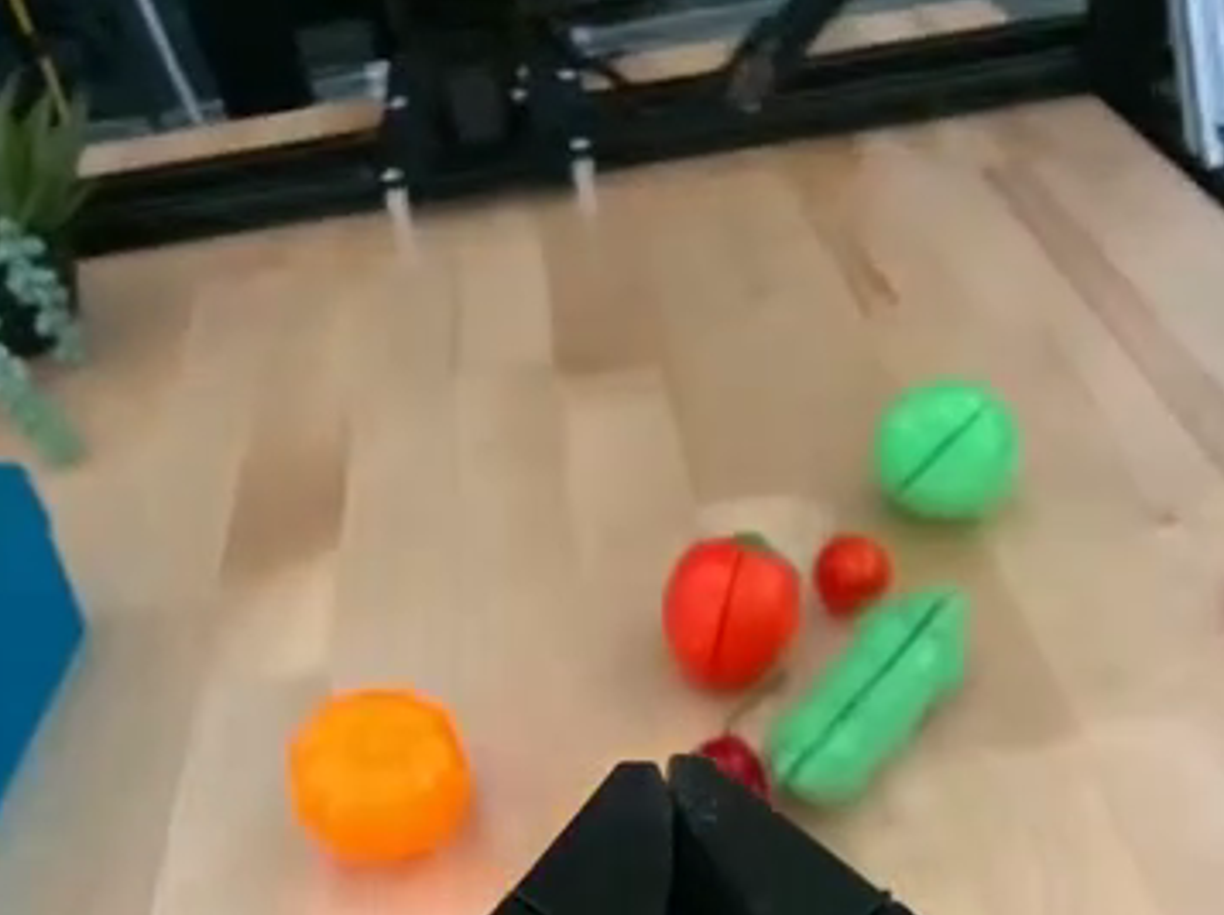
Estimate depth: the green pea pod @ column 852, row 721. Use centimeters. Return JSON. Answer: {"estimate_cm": 30.8}
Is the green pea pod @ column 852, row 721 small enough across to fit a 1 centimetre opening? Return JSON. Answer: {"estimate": false}
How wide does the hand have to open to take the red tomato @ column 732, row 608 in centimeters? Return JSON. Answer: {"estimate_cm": 4.1}
